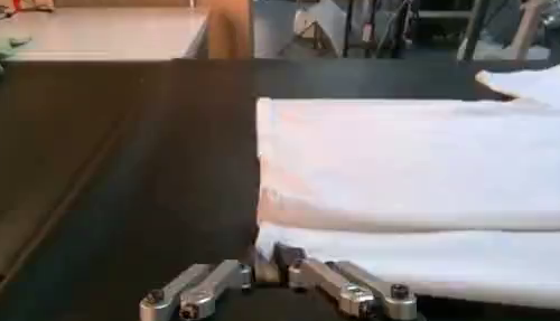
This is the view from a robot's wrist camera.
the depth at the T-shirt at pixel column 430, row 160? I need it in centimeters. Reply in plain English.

39.7 centimetres.

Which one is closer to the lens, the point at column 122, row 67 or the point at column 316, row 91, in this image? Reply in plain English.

That would be the point at column 316, row 91.

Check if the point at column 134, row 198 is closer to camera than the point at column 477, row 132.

Yes

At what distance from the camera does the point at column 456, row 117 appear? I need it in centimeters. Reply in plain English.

Maybe 49.0 centimetres.

